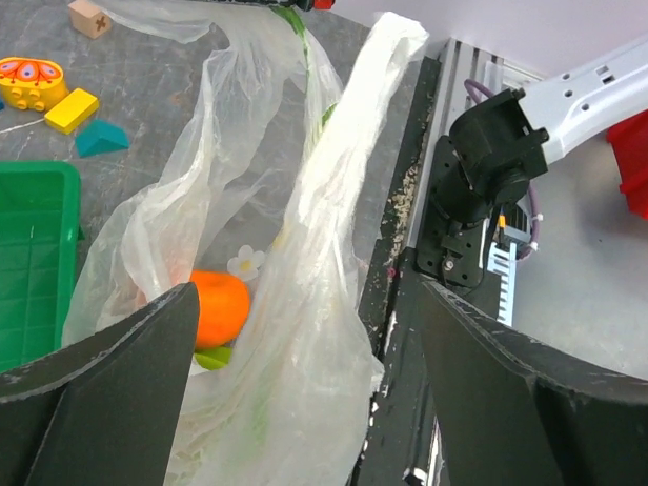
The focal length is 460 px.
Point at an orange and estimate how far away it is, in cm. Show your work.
Pixel: (220, 305)
Opposite edges: (218, 271), (225, 343)
Size in the image = √((225 − 218)² + (343 − 271)²) = 72 px
Actual size ≈ 5.9 cm
Distance from the camera = focal length × actual size / size in the image = 460 × 5.9 / 72 = 37.7 cm
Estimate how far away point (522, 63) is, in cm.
68.9
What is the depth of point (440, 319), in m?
0.124
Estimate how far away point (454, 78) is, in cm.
64.5
